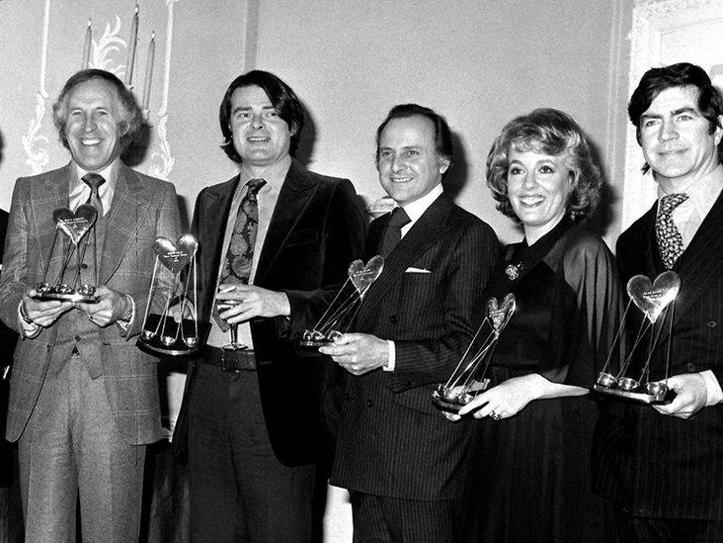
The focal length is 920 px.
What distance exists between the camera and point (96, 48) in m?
4.14

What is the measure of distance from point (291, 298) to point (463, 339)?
514mm

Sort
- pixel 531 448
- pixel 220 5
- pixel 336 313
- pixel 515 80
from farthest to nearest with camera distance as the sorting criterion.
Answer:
1. pixel 220 5
2. pixel 515 80
3. pixel 336 313
4. pixel 531 448

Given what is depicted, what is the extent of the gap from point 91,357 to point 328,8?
2604mm

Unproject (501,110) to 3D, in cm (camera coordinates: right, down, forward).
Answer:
(60, -69, 397)

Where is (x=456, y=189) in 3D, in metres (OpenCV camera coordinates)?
(0.42, -0.36, 4.07)

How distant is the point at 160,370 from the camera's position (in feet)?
13.7

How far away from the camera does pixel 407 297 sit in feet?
8.44

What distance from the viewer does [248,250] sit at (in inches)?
111

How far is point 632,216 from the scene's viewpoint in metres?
3.58

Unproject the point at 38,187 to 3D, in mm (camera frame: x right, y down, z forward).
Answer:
(-1003, -260, 2830)

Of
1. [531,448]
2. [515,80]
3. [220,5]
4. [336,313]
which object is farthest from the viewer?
[220,5]

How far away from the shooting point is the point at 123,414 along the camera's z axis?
8.68ft

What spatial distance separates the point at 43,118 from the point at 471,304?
2.30 meters

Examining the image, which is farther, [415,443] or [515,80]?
[515,80]

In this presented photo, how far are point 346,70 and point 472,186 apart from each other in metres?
0.96

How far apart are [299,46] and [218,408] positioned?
8.35ft

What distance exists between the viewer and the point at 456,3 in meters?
4.13

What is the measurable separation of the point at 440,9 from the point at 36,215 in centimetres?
220

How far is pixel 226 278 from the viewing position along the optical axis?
2.81 meters

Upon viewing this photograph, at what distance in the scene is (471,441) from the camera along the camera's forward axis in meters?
2.46

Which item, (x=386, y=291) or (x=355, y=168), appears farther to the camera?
(x=355, y=168)

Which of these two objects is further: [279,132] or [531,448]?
[279,132]
